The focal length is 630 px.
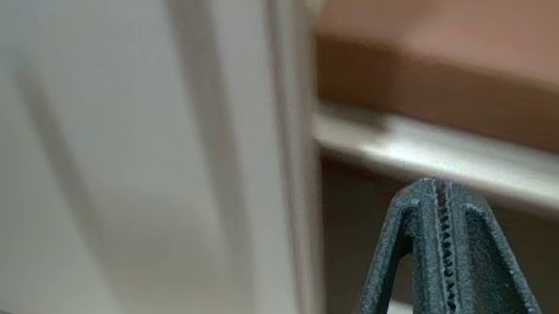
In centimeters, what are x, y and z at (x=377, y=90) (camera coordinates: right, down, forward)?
(9.8, -6.5, 62.7)

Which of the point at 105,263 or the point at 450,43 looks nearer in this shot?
the point at 450,43

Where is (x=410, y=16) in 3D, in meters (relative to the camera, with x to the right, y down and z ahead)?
(0.126, -0.134, 0.604)

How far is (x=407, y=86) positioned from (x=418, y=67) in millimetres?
25

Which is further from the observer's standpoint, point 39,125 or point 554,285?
point 554,285

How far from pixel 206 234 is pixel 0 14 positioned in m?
0.263

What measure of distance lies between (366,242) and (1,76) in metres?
0.568

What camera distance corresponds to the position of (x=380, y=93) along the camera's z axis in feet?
2.060

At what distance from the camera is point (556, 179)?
57.4 centimetres

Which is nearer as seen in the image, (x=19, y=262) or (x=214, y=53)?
(x=214, y=53)

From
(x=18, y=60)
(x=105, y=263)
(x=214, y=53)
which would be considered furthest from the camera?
(x=105, y=263)

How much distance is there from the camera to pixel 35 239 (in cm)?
78.4

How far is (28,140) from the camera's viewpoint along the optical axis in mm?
635

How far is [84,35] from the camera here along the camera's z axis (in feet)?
1.654

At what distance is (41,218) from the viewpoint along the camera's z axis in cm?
74.3

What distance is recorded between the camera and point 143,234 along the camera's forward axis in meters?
0.694

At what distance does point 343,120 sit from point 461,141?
0.121 m

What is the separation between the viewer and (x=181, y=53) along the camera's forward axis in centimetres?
48.2

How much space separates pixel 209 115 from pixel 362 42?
170 mm

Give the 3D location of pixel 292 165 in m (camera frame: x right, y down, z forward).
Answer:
(0.012, 0.008, 0.537)

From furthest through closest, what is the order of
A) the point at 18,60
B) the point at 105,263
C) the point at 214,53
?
1. the point at 105,263
2. the point at 18,60
3. the point at 214,53

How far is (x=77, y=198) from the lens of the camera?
684 mm

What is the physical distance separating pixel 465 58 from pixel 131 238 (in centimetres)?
40.1
